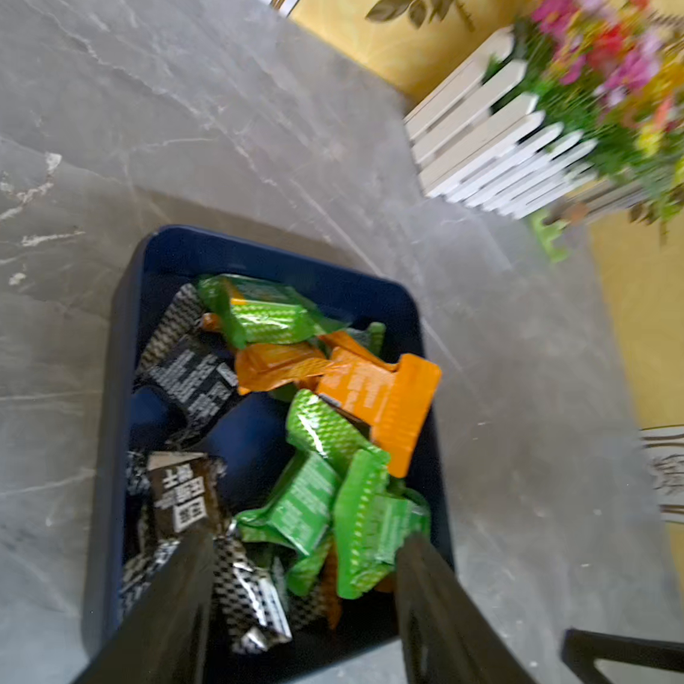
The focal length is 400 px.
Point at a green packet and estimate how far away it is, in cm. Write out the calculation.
Location: (264, 312)
Edge pixels: (268, 281), (275, 343)
Size in the image = sqrt((275 - 268)**2 + (343 - 281)**2) = 62 px
Actual size ~ 3.6 cm
Depth = focal length * actual size / size in the image = 400 * 3.6 / 62 = 23.2 cm
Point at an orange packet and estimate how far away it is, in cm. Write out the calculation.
Location: (268, 364)
Edge pixels: (236, 371), (325, 358)
Size in the image = sqrt((325 - 236)**2 + (371 - 358)**2) = 90 px
Actual size ~ 5.3 cm
Depth = focal length * actual size / size in the image = 400 * 5.3 / 90 = 23.6 cm
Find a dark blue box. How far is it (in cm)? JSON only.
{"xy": [184, 252], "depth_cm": 21.4}
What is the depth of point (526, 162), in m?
0.411
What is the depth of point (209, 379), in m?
0.220
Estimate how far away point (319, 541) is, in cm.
21.9
